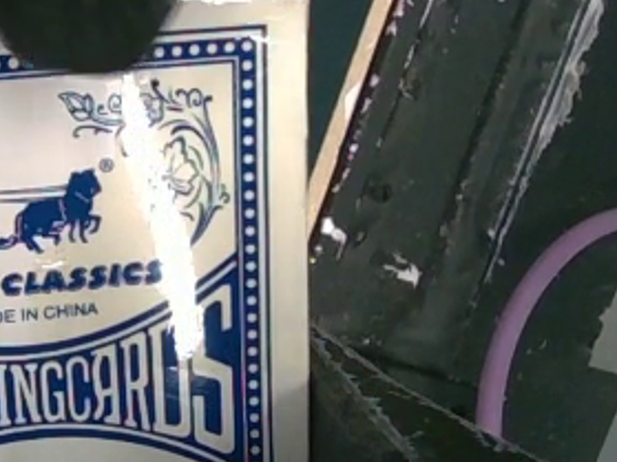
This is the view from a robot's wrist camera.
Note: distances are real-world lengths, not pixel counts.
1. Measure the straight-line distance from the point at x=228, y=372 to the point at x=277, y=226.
Best guess: 1.8 cm.
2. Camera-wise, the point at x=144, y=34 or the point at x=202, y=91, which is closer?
The point at x=144, y=34 is closer to the camera.
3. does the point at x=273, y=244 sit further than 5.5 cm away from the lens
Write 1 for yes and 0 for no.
1
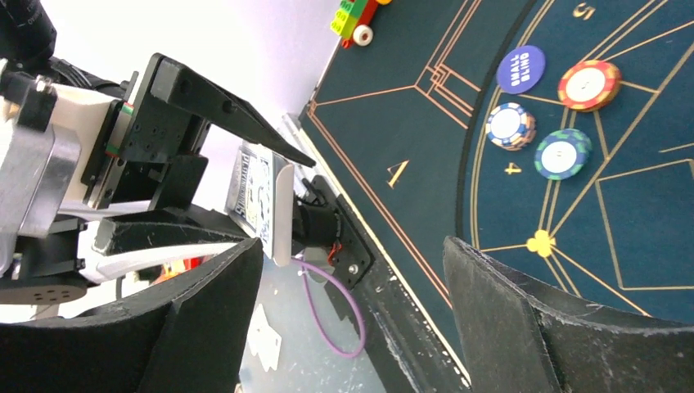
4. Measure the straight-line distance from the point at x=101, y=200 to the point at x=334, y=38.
Best guess: 56.0 cm.
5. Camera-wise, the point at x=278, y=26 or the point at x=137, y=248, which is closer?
The point at x=137, y=248 is closer to the camera.
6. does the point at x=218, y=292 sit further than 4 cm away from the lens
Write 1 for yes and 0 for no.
1
